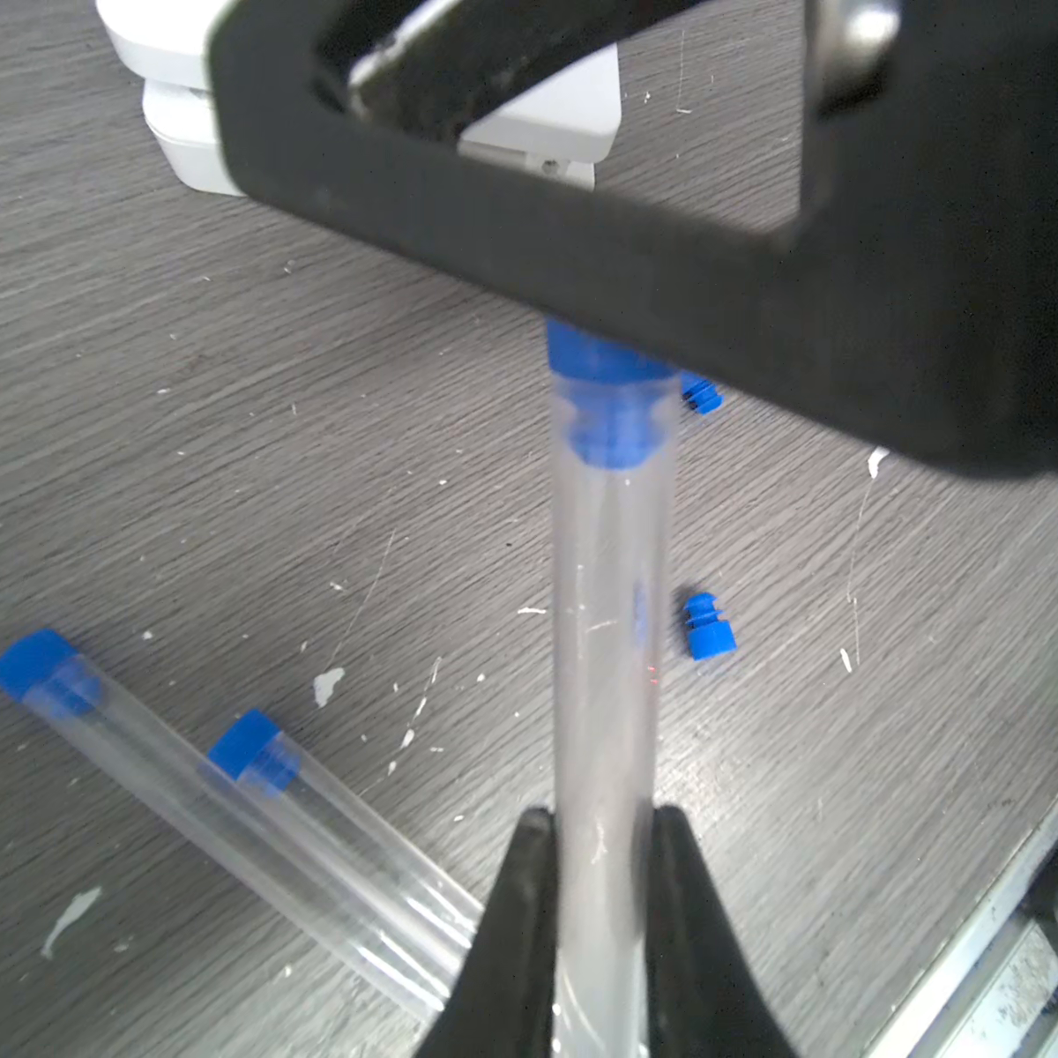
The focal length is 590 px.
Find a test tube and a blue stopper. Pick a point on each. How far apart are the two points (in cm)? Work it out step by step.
Test tube: at (290, 861), depth ≈ 16.5 cm
Blue stopper: at (249, 747), depth ≈ 16.1 cm
Offset across the image ≈ 3.3 cm
Depth offset = 16.5 - 16.1 = 0.4 cm
Total distance = √(offset across the image² + depth offset²) = √(3.3² + 0.4²) = 3.3 cm
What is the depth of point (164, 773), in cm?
16.1
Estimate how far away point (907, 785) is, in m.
0.23
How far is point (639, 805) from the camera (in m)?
0.08
